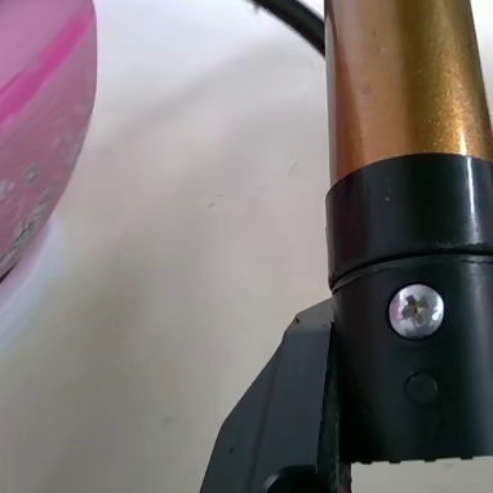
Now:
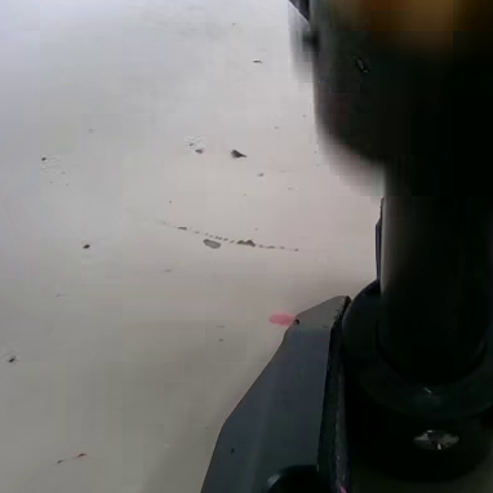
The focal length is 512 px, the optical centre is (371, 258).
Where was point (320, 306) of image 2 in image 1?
on the gripper
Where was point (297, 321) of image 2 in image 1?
on the gripper
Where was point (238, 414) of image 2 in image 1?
on the gripper
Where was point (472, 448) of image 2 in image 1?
on the gripper
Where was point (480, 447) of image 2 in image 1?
on the gripper
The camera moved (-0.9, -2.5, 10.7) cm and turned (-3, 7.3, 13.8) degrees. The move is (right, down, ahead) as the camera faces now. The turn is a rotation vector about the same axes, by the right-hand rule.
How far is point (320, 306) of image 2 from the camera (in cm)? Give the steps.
Match in image 1: it moves with the camera, so can't triangulate
Depth ≈ 8.5 cm
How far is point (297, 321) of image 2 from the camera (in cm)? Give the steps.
Match in image 1: it moves with the camera, so can't triangulate
Depth ≈ 8.0 cm
